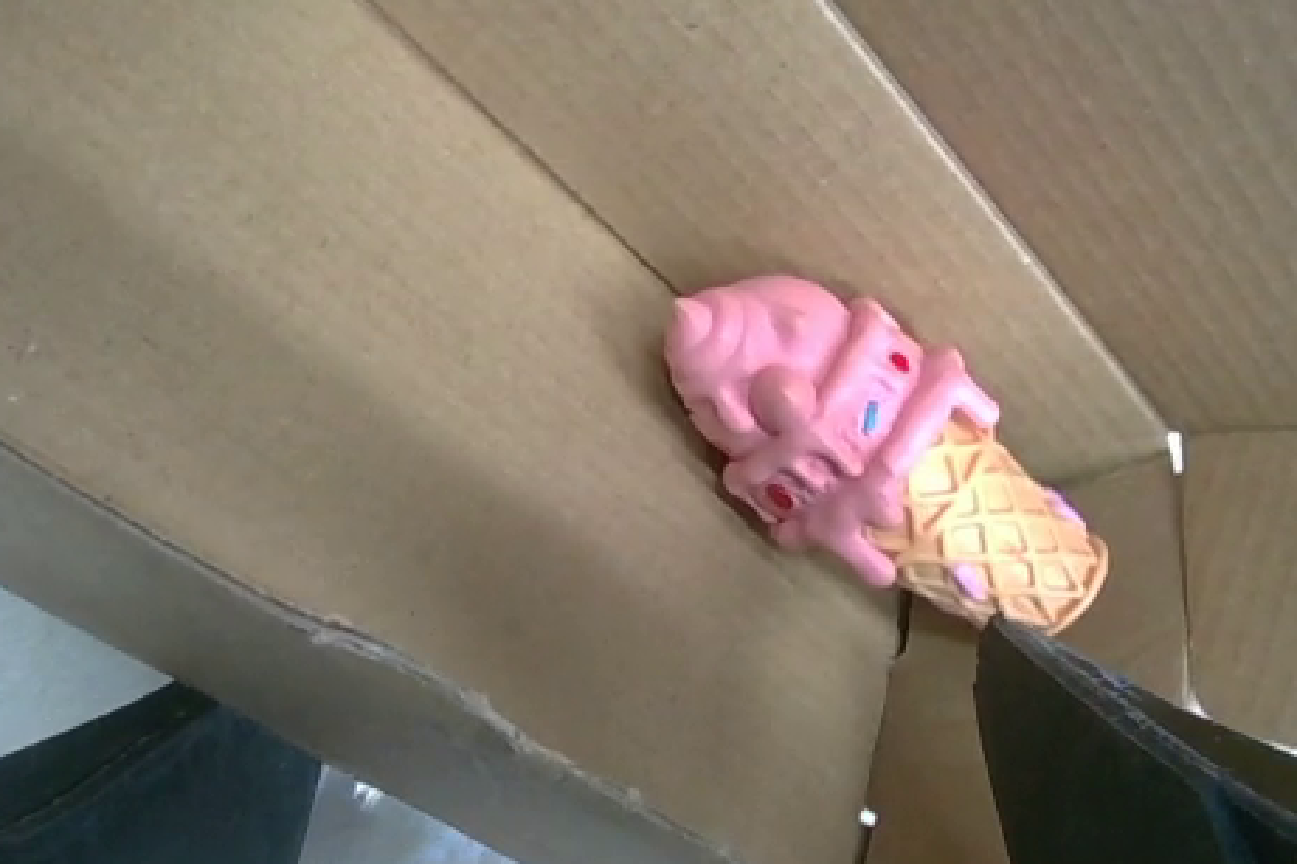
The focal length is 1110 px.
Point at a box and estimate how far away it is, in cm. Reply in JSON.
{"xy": [234, 192], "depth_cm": 13.8}
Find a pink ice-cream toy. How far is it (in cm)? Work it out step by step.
Pixel: (853, 432)
Opposite edges: (671, 329), (1098, 585)
Span in pixels = sqrt((1098 - 671)**2 + (585 - 329)**2) = 498 px
Physical span ~ 7.4 cm
Depth = focal length * physical span / span in pixels = 1110 * 7.4 / 498 = 16.5 cm
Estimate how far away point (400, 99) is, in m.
0.15
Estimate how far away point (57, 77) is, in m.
0.13
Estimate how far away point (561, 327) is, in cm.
16.5
